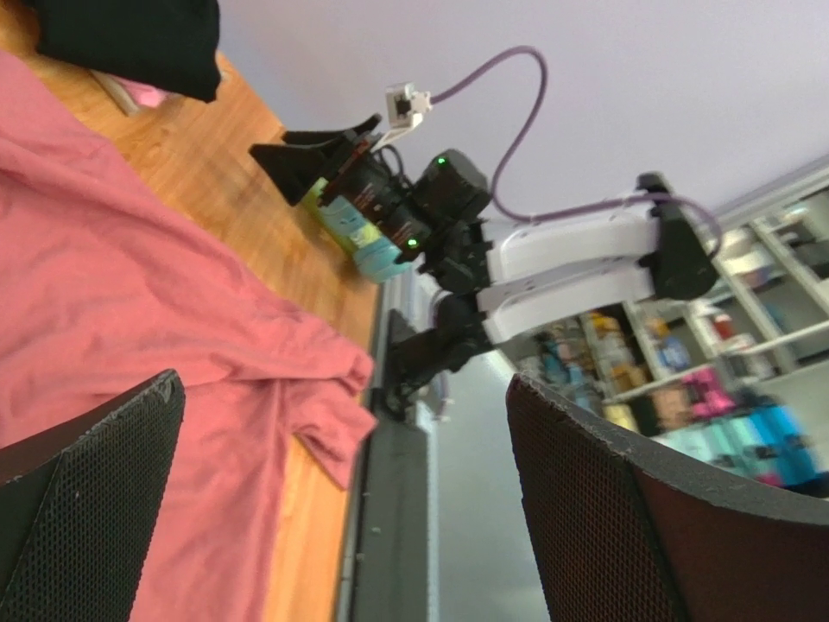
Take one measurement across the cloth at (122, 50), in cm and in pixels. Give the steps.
Real size ~ 17.1 cm
Edges: (38, 50), (216, 50)
Size in the image = 216 - 38 = 178 px
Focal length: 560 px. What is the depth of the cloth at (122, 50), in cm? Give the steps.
Depth = focal length * real size / size in the image = 560 * 17.1 / 178 = 53.8 cm
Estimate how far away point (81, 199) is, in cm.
44.1
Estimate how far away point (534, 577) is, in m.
0.846
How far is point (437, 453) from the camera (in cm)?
77.4
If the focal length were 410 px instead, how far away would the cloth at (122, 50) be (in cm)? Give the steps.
Depth = focal length * real size / size in the image = 410 * 17.1 / 178 = 39.4 cm
